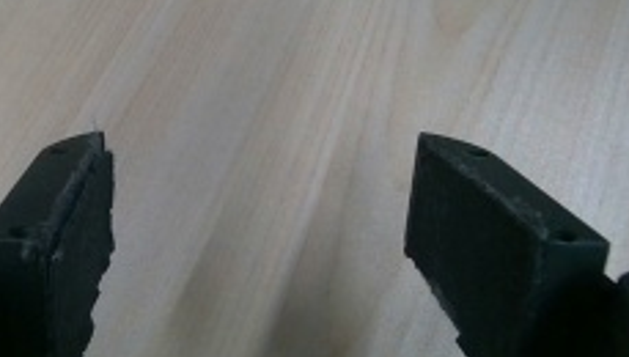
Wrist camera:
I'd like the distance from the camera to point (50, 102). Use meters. 0.144 m
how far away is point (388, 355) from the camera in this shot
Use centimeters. 13.2 cm
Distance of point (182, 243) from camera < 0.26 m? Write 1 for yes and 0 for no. 1
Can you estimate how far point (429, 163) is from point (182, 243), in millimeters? 63 mm
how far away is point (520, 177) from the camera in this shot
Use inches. 3.6 in
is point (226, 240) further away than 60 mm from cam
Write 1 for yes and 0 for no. 1
